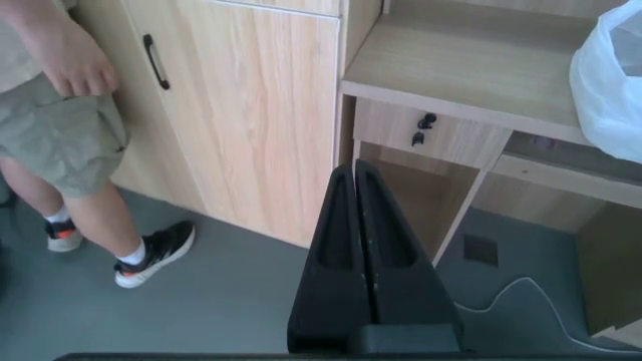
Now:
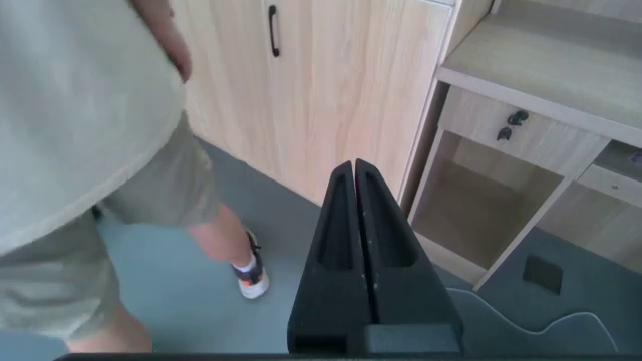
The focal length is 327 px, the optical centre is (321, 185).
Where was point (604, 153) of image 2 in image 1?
[509, 143]
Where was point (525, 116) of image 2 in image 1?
[433, 119]
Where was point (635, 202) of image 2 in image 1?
[544, 182]
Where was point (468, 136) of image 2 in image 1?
[385, 144]
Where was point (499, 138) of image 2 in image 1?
[414, 143]
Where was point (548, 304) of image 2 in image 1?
[490, 279]
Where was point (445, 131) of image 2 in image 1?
[362, 142]
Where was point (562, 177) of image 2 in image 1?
[478, 170]
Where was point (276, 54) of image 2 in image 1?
[165, 86]
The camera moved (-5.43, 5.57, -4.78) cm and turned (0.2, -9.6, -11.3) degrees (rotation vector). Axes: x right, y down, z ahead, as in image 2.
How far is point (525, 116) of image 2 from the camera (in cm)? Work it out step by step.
Same point in image 1: (433, 119)
Lens distortion: small
Corrected for the turn = (433, 119) rotated by (-0.2, 9.6, 11.3) degrees = (510, 146)
Disparity in y = 146 - 116 = 30 px
Pixels from centre = 146 - 185 = -39 px
Depth = (focal length * move down - pixels from centre * move ahead) / disparity = (327 * 5.57 - (-39) * (-4.78)) / 30 = (1821.39 - 186.42) / 30 = 1634.97 / 30 = 54.5 cm
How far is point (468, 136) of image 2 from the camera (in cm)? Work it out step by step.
Same point in image 1: (385, 144)
Lens distortion: small
Corrected for the turn = (385, 144) rotated by (-0.2, 9.6, 11.3) degrees = (451, 163)
Disparity in y = 163 - 136 = 27 px
Pixels from centre = 163 - 185 = -22 px
Depth = (focal length * move down - pixels from centre * move ahead) / disparity = (327 * 5.57 - (-22) * (-4.78)) / 27 = (1821.39 - 105.16) / 27 = 1716.23 / 27 = 63.6 cm
